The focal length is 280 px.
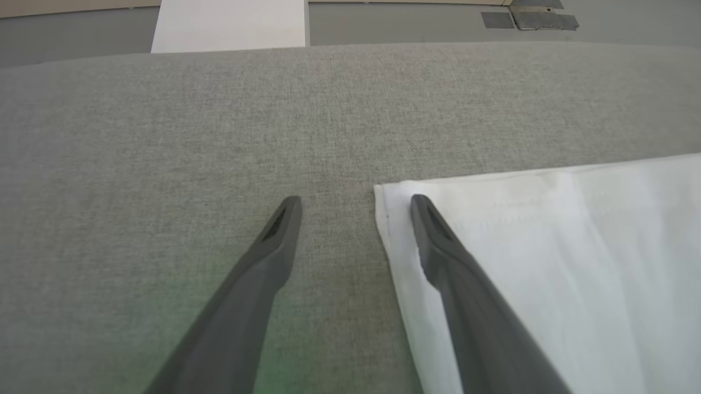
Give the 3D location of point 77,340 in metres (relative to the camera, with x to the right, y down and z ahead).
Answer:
(-0.088, 0.046, 0.084)

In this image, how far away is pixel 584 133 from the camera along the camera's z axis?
0.120 m

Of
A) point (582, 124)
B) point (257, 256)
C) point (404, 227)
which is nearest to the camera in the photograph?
point (257, 256)

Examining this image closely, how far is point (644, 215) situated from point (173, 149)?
0.618 feet

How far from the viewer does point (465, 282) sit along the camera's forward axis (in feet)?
0.234

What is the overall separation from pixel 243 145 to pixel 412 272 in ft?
0.262

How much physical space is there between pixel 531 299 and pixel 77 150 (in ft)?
0.589

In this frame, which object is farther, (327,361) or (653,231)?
(653,231)

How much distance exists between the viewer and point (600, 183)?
110mm

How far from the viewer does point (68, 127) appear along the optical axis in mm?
106

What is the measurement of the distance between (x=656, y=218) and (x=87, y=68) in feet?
0.828

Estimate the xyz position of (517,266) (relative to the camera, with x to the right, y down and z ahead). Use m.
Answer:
(0.060, 0.025, 0.100)

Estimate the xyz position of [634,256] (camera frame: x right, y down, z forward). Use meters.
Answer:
(0.107, 0.022, 0.101)

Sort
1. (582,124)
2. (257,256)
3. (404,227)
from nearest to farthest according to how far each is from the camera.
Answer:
(257,256)
(404,227)
(582,124)

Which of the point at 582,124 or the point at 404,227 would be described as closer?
the point at 404,227

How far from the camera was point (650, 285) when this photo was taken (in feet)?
0.322

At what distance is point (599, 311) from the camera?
0.096 meters

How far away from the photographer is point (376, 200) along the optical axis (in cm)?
10.2

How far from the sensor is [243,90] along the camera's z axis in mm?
119

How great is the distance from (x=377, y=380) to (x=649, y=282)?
105 millimetres

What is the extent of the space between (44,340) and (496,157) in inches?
6.81

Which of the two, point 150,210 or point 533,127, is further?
point 533,127

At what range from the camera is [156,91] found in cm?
11.4
